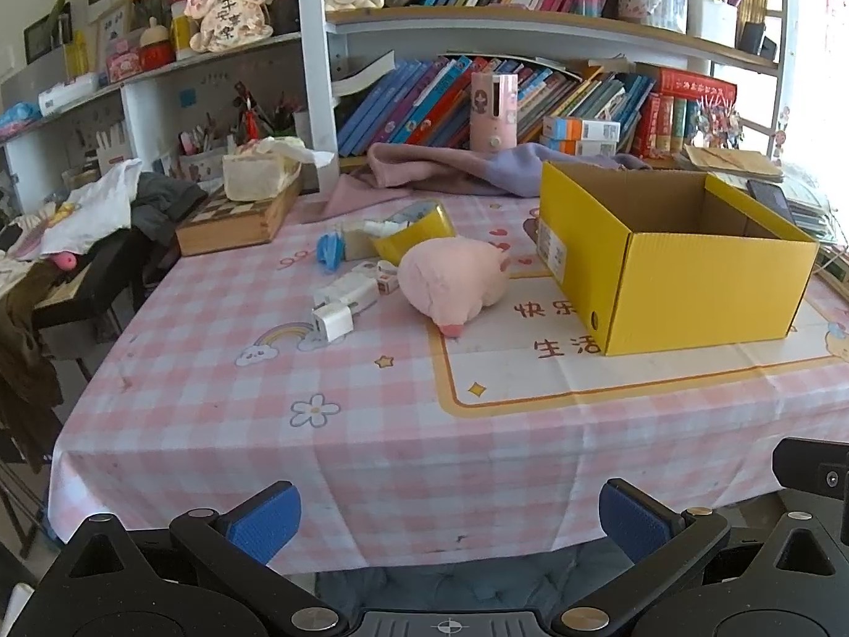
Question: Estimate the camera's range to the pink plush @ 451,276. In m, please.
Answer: I'd estimate 0.39m.

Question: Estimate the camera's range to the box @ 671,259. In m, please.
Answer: I'd estimate 0.33m.

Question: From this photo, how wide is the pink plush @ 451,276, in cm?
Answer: Maybe 9cm.

